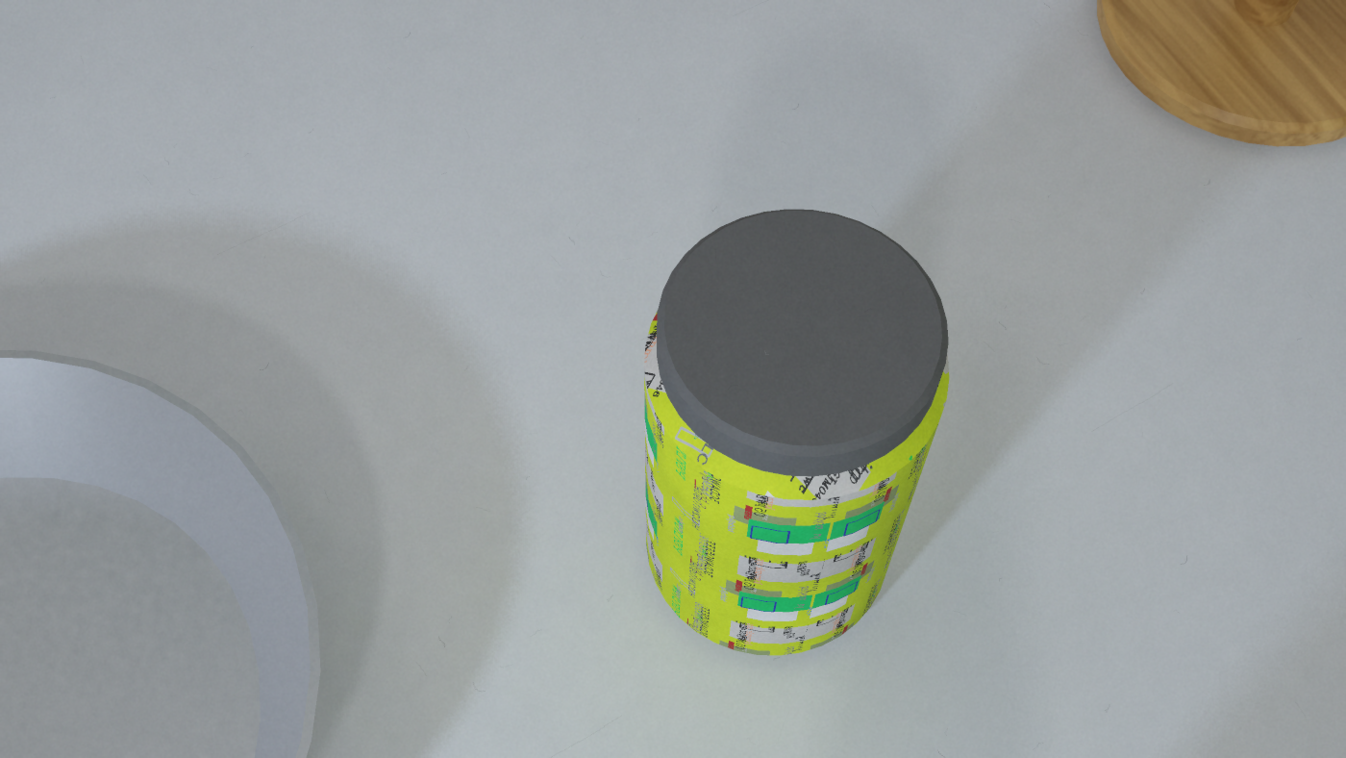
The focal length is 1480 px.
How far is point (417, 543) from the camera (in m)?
0.507
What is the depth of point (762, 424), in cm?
36.9
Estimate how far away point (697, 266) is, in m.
0.392
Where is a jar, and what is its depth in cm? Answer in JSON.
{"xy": [787, 425], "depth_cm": 36.9}
